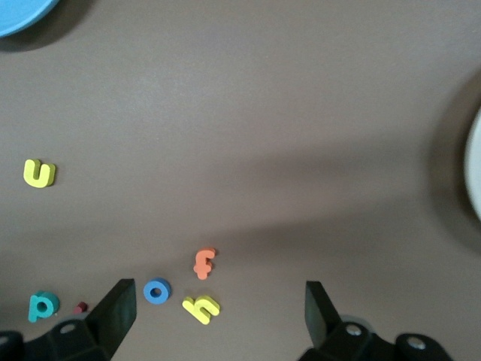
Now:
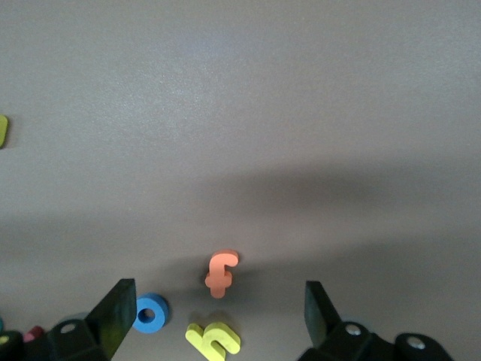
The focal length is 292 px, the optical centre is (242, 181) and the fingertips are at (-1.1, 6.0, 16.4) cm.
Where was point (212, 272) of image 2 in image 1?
[198, 262]
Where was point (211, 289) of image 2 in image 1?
[198, 274]
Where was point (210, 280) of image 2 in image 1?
[197, 268]
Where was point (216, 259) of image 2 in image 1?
[200, 253]
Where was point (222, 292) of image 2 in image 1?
[205, 275]
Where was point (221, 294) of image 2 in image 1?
[204, 277]
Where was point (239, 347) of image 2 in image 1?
[218, 311]
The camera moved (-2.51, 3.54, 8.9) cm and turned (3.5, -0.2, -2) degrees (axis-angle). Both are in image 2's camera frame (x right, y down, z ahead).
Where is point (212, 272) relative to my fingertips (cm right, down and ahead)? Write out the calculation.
Match in image 1: (198, 262)
Lens distortion: small
Without the rotation = (198, 262) rotated by (-3.5, 0.2, 2) degrees = (195, 280)
Shift in x = 195 - 212 = -17 px
Pixels from centre = 195 - 242 = -47 px
Depth = (focal length × move right - pixels from centre × move ahead) / shift = (292 × (-2.51) - (-47) × 8.9) / (-17) = (-732.92 - (-418.3)) / (-17) = -314.62 / (-17) = 18.5 cm
Right of the camera = (x - centre x) × depth / focal length = (212 - 242) × 18.5 / 292 = -1.9 cm
Down from the camera = (y - centre y) × depth / focal length = (272 - 181) × 18.5 / 292 = 5.8 cm
From the fingertips = (right, down, depth) - fingertips = (-1.9, 5.8, 18.5) - (-1.1, 6.0, 16.4) = (-0.8, -0.2, 2.1) cm
Between the fingers? no
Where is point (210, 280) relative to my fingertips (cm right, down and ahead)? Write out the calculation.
Match in image 1: (197, 268)
Lens distortion: small
Without the rotation = (197, 268) rotated by (-3.5, 0.2, 2) degrees = (194, 286)
Shift in x = 194 - 210 = -16 px
Pixels from centre = 194 - 242 = -48 px
Depth = (focal length × move right - pixels from centre × move ahead) / shift = (292 × (-2.51) - (-48) × 8.9) / (-16) = (-732.92 - (-427.2)) / (-16) = -305.72 / (-16) = 19.1 cm
Right of the camera = (x - centre x) × depth / focal length = (210 - 242) × 19.1 / 292 = -2.1 cm
Down from the camera = (y - centre y) × depth / focal length = (280 - 181) × 19.1 / 292 = 6.5 cm
From the fingertips = (right, down, depth) - fingertips = (-2.1, 6.5, 19.1) - (-1.1, 6.0, 16.4) = (-1.0, 0.5, 2.7) cm
Between the fingers? no
